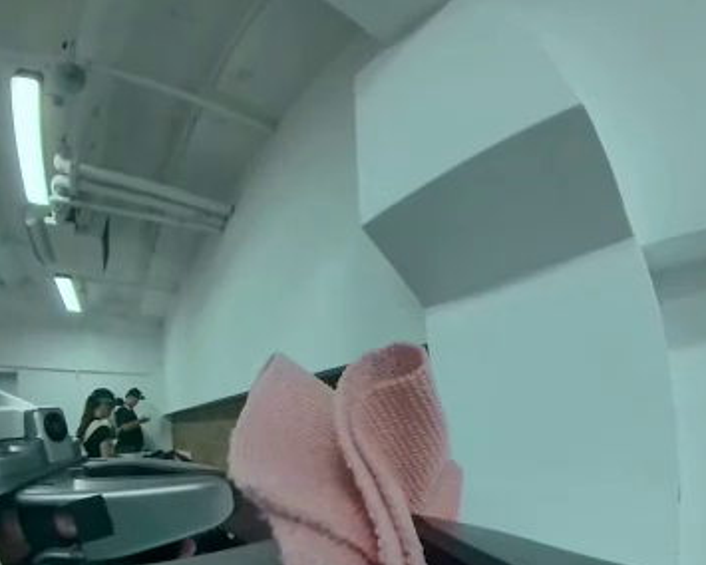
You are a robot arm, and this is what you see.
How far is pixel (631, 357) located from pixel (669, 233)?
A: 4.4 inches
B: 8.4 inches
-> B: 8.4 inches
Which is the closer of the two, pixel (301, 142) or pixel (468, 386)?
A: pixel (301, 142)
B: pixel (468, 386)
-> B: pixel (468, 386)
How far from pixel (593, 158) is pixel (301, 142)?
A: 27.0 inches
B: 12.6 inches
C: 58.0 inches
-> C: 58.0 inches
